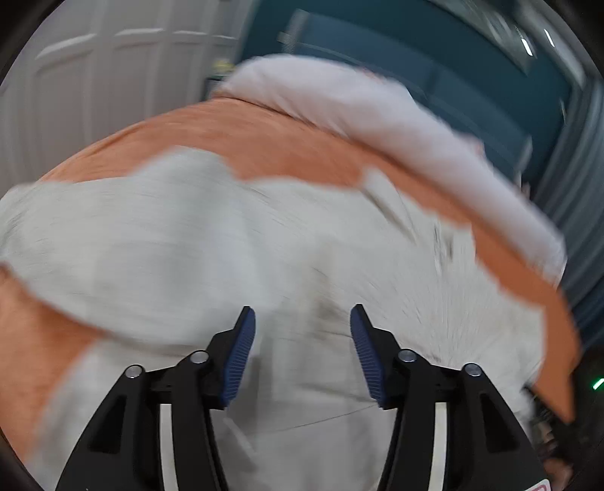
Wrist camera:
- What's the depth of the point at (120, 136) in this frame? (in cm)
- Around 29.3 cm.
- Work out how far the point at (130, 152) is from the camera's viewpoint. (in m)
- Around 0.269 m.
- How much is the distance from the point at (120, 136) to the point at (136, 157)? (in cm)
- Around 11.7 cm.
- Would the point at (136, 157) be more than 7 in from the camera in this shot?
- Yes.
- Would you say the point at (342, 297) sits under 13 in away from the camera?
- Yes.
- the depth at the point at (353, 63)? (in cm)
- Around 108.6 cm.
